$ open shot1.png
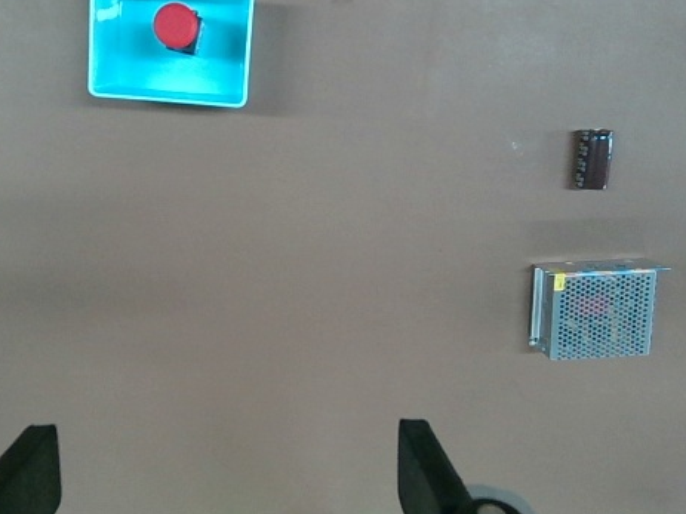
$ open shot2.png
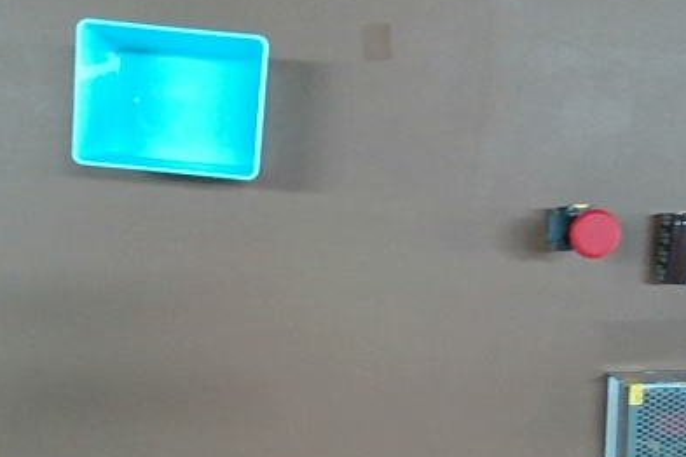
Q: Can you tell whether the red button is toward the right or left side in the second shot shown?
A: right
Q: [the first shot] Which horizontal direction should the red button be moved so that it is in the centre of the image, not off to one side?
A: right
